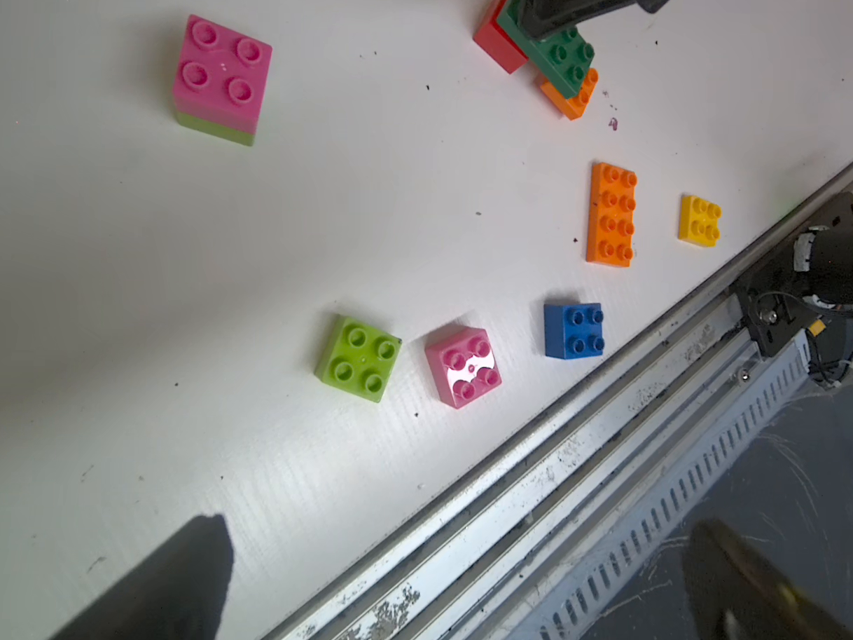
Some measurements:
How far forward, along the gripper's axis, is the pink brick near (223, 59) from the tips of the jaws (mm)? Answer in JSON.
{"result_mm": 142}
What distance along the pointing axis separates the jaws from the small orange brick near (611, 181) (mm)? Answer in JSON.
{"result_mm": 245}
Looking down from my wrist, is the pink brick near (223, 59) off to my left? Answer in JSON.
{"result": true}
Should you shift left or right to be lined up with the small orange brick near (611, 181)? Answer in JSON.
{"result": "right"}
